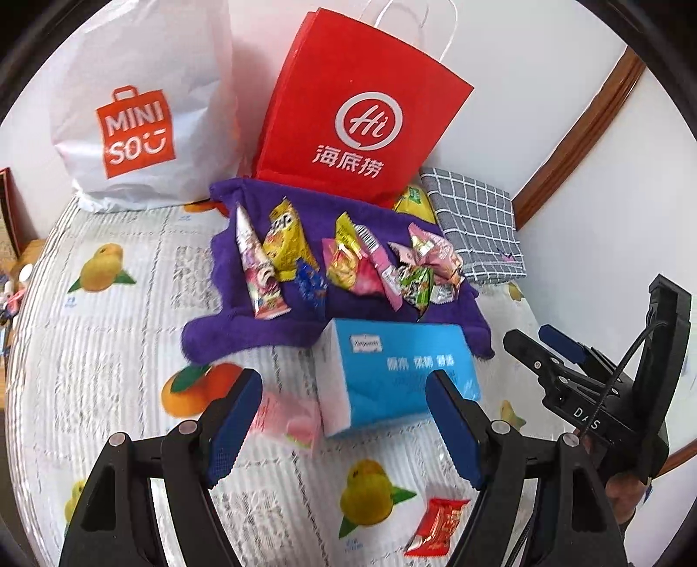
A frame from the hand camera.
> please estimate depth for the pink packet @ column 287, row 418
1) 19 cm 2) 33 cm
1
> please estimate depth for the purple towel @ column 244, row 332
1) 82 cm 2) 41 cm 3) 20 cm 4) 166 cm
3
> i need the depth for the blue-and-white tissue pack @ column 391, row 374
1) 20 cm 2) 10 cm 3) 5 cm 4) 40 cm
1
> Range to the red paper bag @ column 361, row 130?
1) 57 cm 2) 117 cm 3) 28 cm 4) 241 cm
3
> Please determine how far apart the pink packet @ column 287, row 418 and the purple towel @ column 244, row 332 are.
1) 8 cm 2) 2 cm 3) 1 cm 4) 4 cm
1
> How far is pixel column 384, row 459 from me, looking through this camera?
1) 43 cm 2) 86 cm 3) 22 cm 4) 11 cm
3
